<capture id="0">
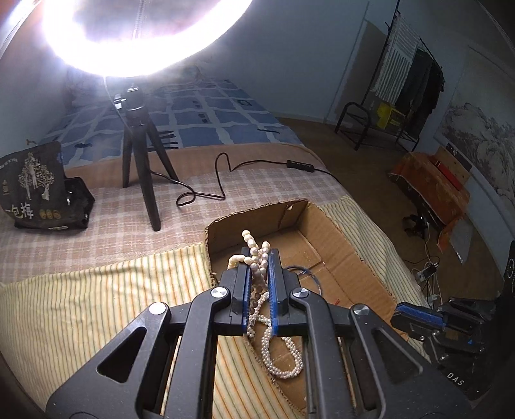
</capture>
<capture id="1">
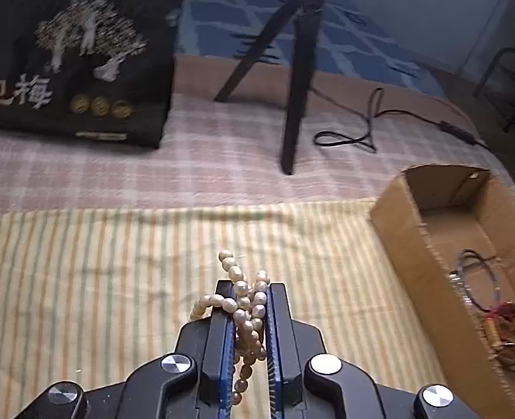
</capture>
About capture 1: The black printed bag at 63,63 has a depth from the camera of 10.2 inches.
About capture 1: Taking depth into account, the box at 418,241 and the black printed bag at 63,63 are 12.7 inches apart.
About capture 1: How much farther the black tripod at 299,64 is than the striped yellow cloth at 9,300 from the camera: 4.7 inches.
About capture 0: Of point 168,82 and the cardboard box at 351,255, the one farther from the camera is point 168,82.
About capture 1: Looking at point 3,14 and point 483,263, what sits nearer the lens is point 3,14.
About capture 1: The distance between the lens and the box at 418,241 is 10.4 inches.
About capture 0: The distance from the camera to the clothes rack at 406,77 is 50.5 inches.
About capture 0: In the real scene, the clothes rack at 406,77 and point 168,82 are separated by 83.7 inches, point to point.
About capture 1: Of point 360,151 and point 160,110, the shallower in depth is point 160,110.
